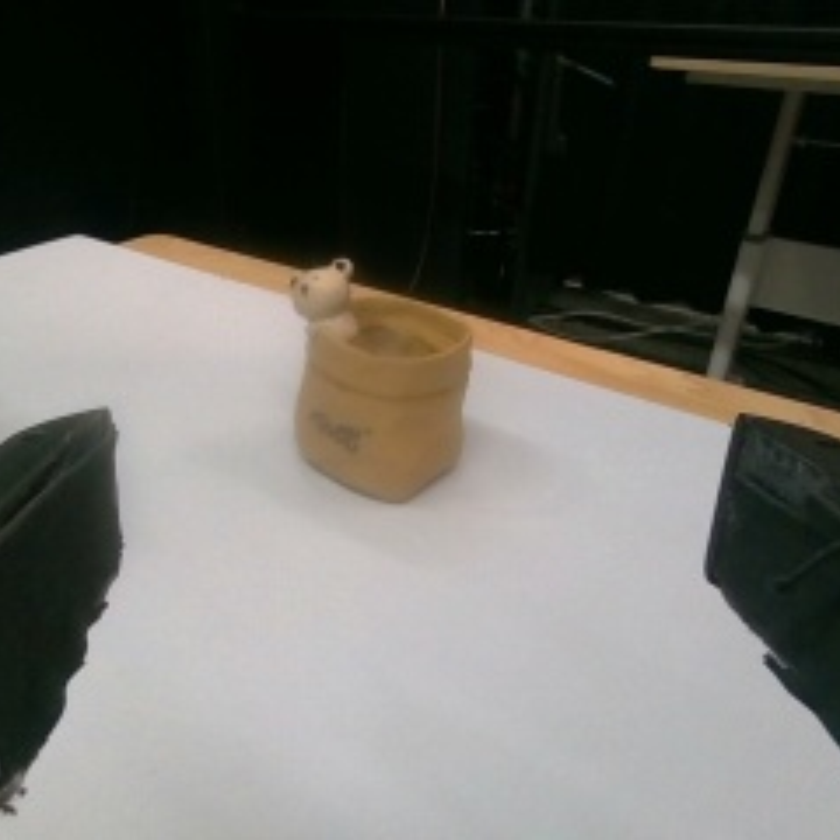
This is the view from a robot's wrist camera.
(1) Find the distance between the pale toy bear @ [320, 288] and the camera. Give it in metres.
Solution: 0.341 metres
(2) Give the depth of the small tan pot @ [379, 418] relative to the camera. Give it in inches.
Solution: 13.4 inches
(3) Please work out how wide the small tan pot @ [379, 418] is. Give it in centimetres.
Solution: 7.7 centimetres
